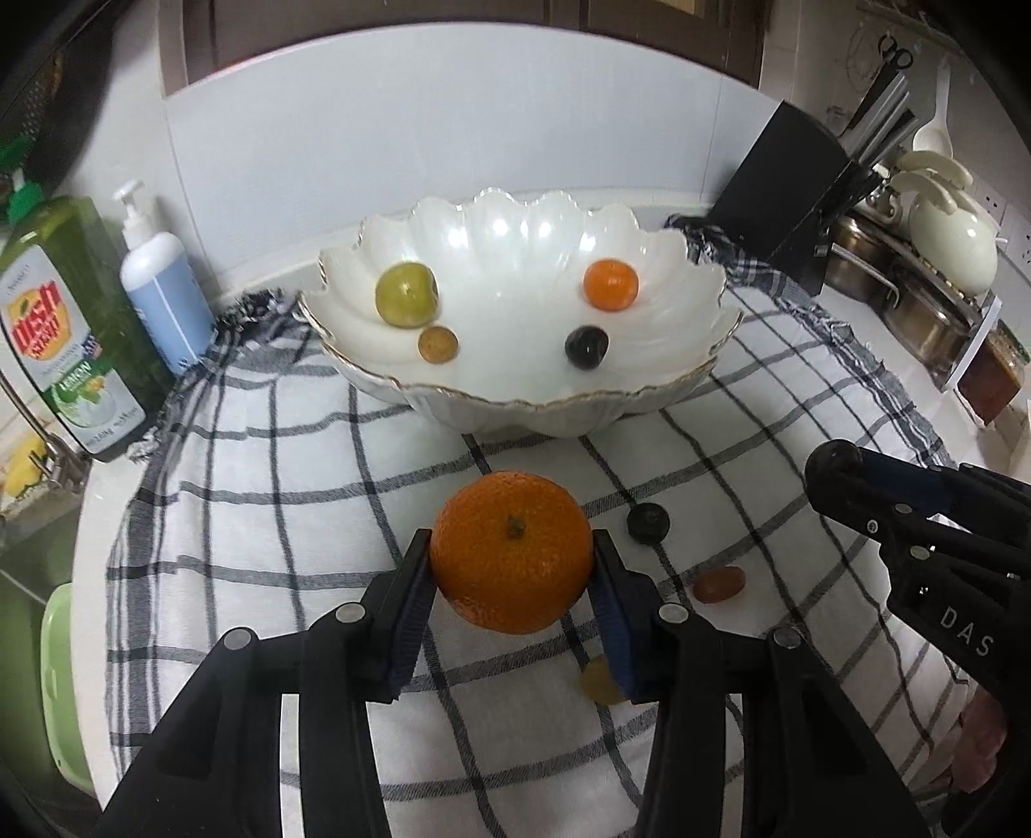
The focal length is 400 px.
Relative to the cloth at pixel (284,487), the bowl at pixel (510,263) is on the right in the image.
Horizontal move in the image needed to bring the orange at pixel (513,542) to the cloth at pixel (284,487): left.
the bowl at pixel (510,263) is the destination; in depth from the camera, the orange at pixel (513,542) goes farther
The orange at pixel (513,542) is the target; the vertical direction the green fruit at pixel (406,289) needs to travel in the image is down.
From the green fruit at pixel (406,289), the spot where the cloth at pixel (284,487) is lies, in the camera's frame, 6.1 cm to the left, 13.2 cm down and 4.9 cm back.
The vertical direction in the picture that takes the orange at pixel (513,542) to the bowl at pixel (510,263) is up.
